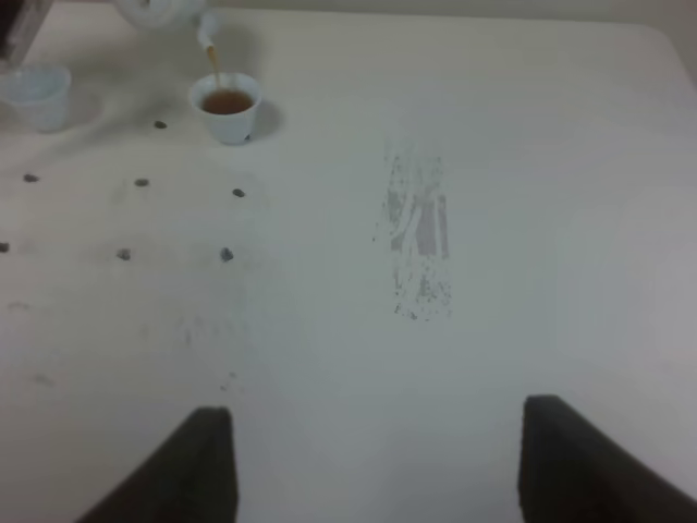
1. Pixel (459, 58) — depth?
64.6 cm
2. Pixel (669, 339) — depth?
43.9 cm
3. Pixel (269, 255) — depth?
47.7 cm
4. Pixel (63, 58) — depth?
62.8 cm
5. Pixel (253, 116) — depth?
53.5 cm
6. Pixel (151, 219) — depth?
49.8 cm
